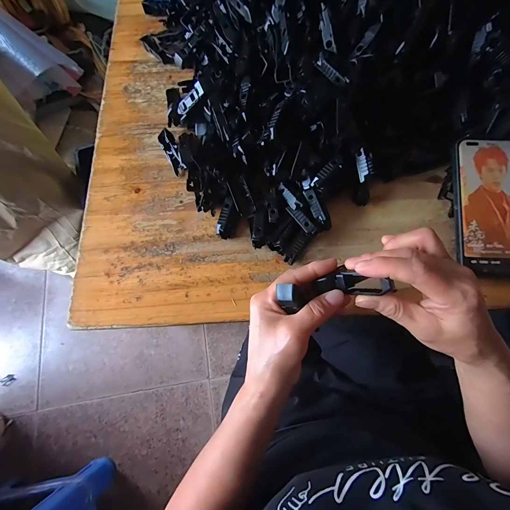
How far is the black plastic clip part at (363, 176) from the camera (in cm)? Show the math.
Edges: (363, 148), (360, 206)
Real span ≈ 7.0 cm
Apparent span = √((363 − 360)² + (206 − 148)²) = 58 px
Focal length ≈ 280 px
Depth = focal length × real span ÷ apparent span = 280 × 7.0 ÷ 58 = 33.8 cm
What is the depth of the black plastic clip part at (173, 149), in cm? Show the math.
Edges: (163, 128), (184, 170)
Real span ≈ 6.2 cm
Apparent span = √((184 − 163)² + (170 − 128)²) = 47 px
Depth = focal length × real span ÷ apparent span = 280 × 6.2 ÷ 47 = 36.9 cm
